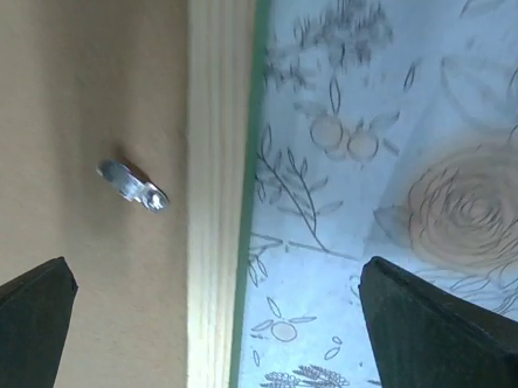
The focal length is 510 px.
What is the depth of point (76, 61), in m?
0.136
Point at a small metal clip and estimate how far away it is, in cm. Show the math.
Position in the image: (131, 184)
Edges: (98, 165), (165, 206)
Size in the image = √((165 - 98)² + (206 - 165)²) = 79 px
True size ≈ 2.3 cm
Distance = focal length · true size / size in the image = 510 · 2.3 / 79 = 14.8 cm
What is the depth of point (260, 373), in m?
0.195
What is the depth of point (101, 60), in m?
0.134
